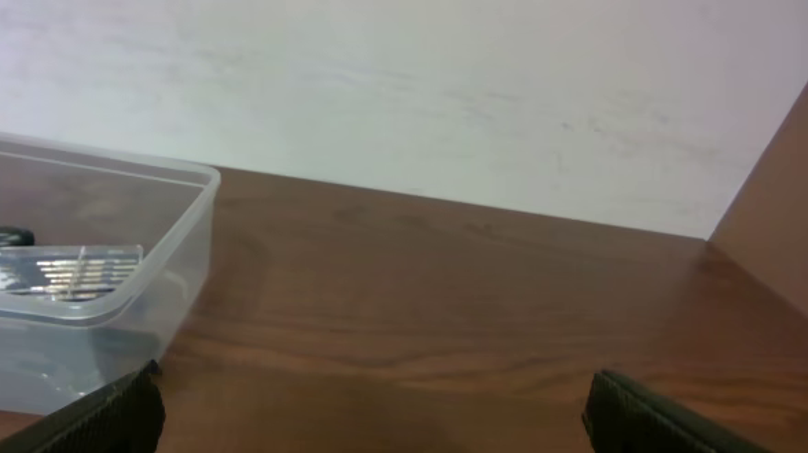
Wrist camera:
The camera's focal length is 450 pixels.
**Question:** Is the container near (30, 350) found on the right side of the jaws from the camera's view? True or false?
**Answer:** False.

**Question:** How far away along the pointing direction is the container from the gripper fingertips?
**Answer:** About 10.9 cm.

